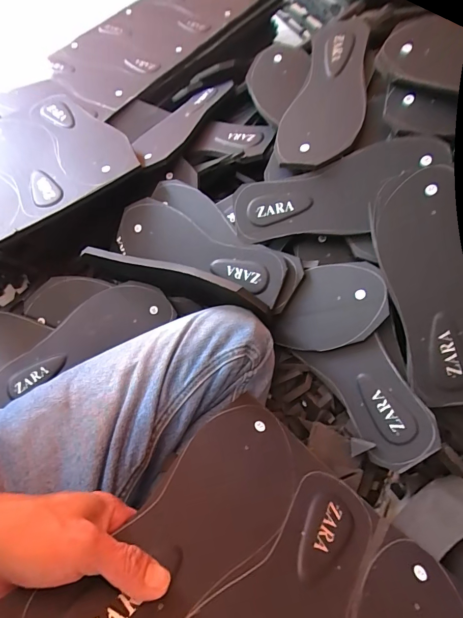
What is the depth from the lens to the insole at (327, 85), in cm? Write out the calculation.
Opposite edges: (360, 17), (300, 169)
Real size across the line of sight: about 21.1 cm
Size in the image = sqrt((360 - 300)^2 + (169 - 17)^2) = 163 px
Focal length: about 360 px
Depth = focal length * real size / size in the image = 360 * 21.1 / 163 = 46.6 cm
